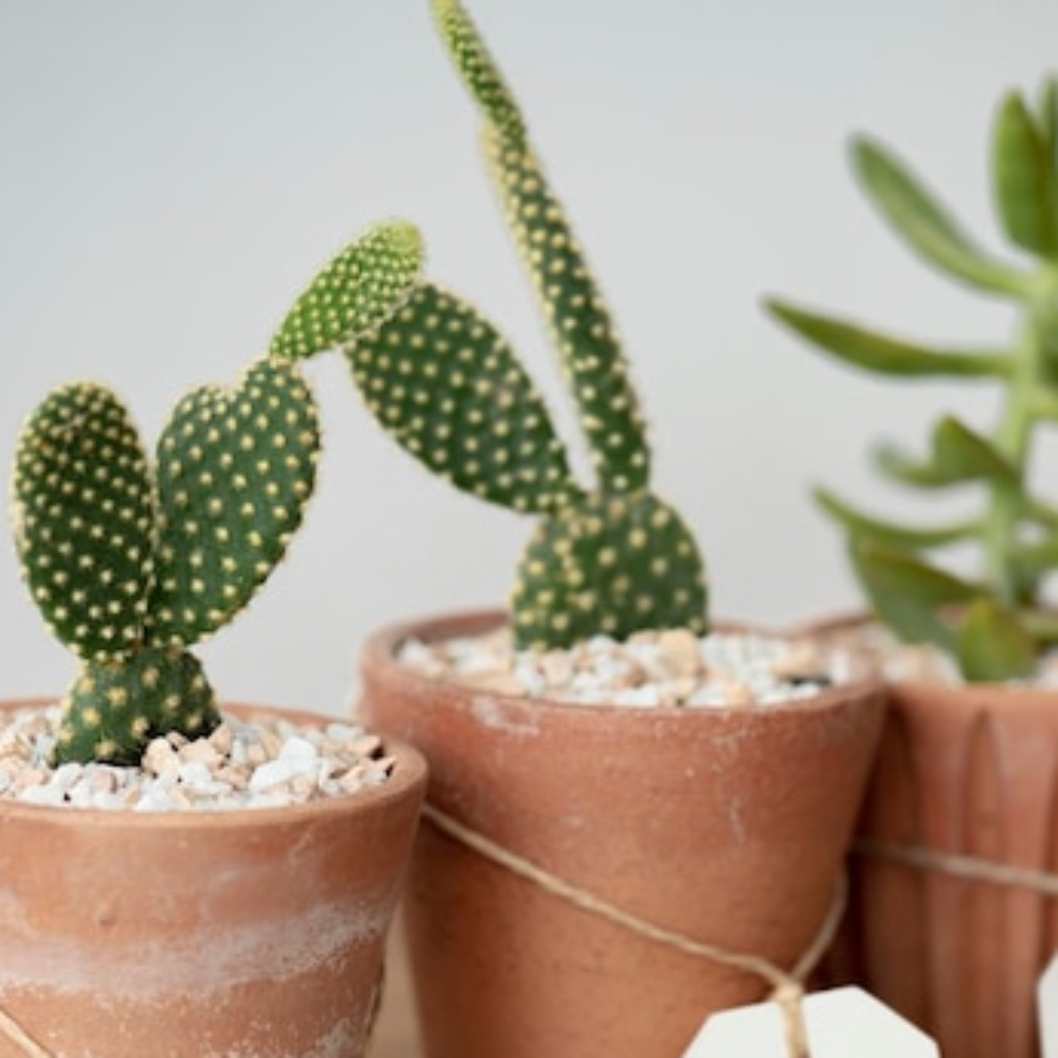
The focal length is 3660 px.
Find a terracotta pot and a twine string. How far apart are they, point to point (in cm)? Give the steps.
Terracotta pot: pixel (627, 841), depth ≈ 59.2 cm
Twine string: pixel (676, 939), depth ≈ 59.9 cm
Offset across the image ≈ 1.8 cm
Depth offset = 59.9 − 59.2 = 0.7 cm
Straight-line distance = √(offset across the image² + depth offset²) = √(1.8² + 0.7²) = 1.9 cm
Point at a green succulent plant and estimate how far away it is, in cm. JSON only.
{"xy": [516, 427], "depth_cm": 60.9}
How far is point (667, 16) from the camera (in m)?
0.811
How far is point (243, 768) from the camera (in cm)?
55.8
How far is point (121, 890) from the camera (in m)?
0.535
